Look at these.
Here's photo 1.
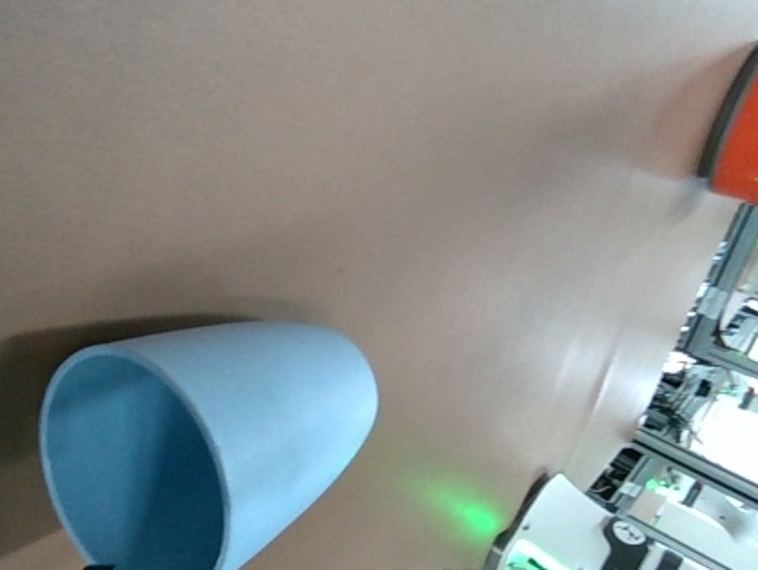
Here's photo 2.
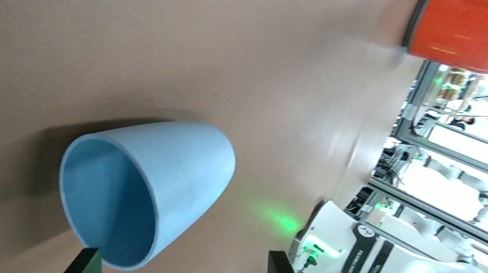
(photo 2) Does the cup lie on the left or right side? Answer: left
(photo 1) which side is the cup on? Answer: left
